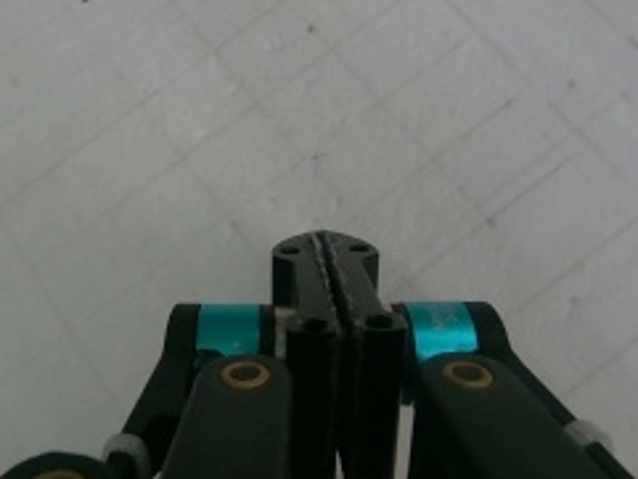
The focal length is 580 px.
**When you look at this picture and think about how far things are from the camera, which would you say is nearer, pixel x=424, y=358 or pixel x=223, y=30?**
Pixel x=424, y=358

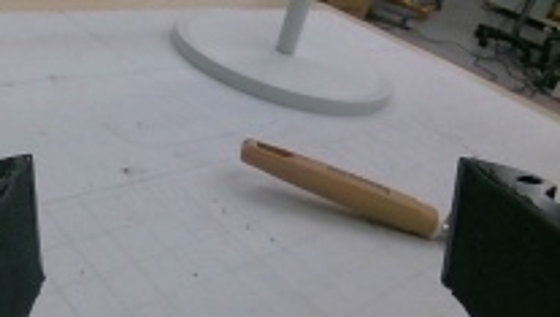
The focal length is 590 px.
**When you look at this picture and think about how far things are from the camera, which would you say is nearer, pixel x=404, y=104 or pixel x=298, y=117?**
Pixel x=298, y=117

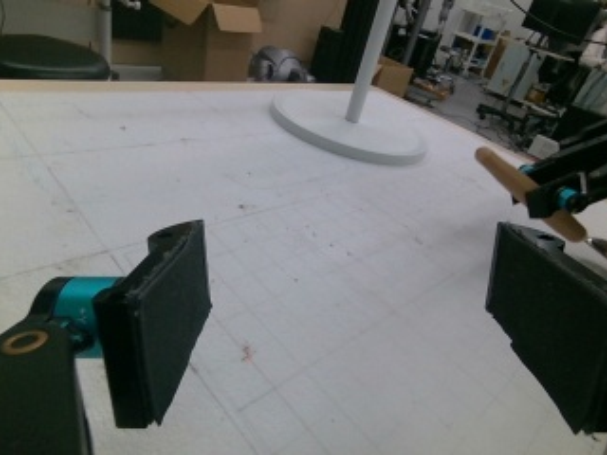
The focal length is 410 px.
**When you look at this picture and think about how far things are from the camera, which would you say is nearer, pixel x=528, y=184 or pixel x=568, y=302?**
Pixel x=568, y=302

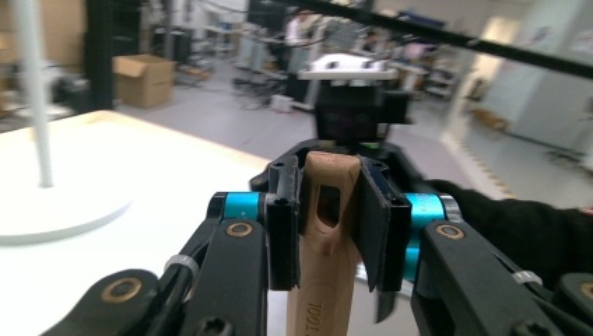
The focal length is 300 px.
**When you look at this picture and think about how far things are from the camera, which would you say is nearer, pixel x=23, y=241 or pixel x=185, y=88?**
Pixel x=23, y=241

